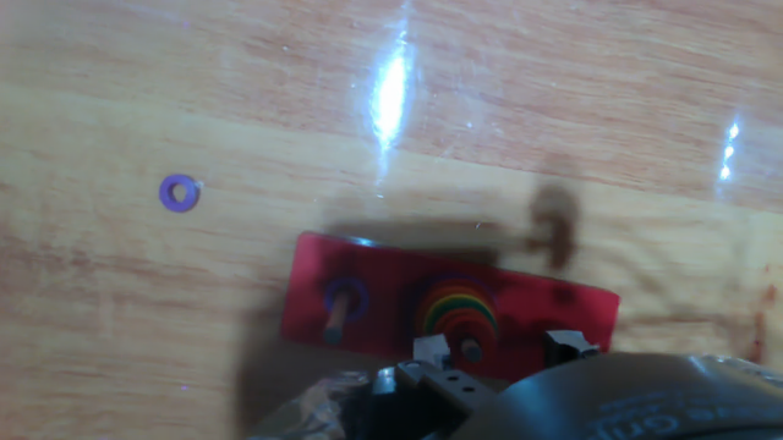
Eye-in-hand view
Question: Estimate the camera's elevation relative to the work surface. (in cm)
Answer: The camera is at 30.5 centimeters.

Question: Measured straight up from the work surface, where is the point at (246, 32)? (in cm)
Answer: Its height is 0.0 centimeters.

